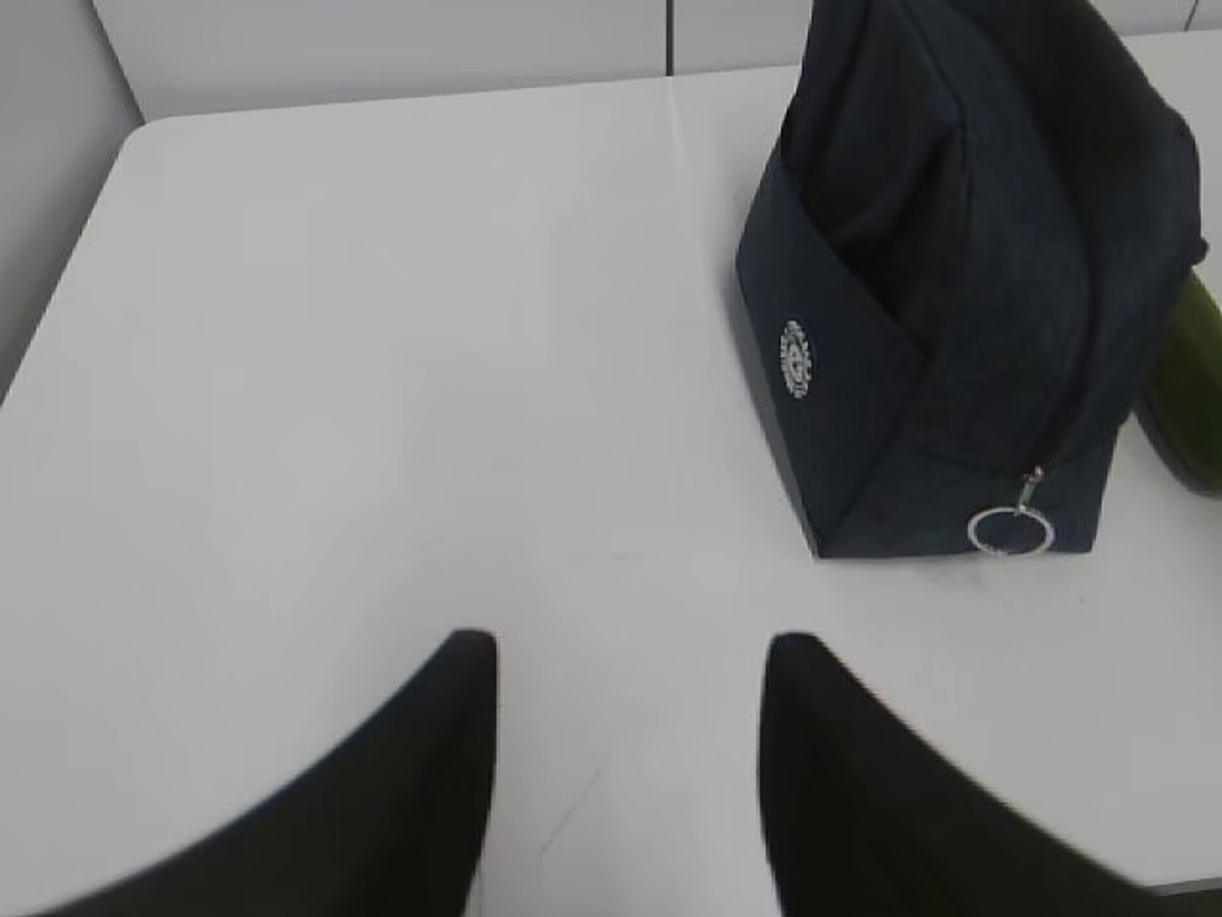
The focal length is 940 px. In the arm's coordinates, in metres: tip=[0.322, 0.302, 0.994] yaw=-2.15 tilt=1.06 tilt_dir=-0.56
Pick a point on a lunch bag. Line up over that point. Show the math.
Lunch bag: at (955, 251)
Going straight down, the gripper lands: below the image
Gap right in the image ≈ 0.106 m
Gap up in the image ≈ 0.191 m
Image right, in the arm's axes = (cos(yaw), sin(yaw)) = (cos(-2.15), sin(-2.15)) = (-0.547, -0.837)
Image up, in the arm's axes = (-sin(yaw), cos(yaw)) = (0.837, -0.547)
Move = gap right × image right + gap up × image up = 0.106 × (-0.547, -0.837) + 0.191 × (0.837, -0.547) = (0.102, -0.193) m
Target = tip + move = (0.322, 0.302) + (0.102, -0.193) = (0.424, 0.109) m
Distance to move = √(0.102² + (-0.193)²) = 0.218 m
Lined up to begin with (within 0.02 m)? 0.218 ≥ 0.02, so no
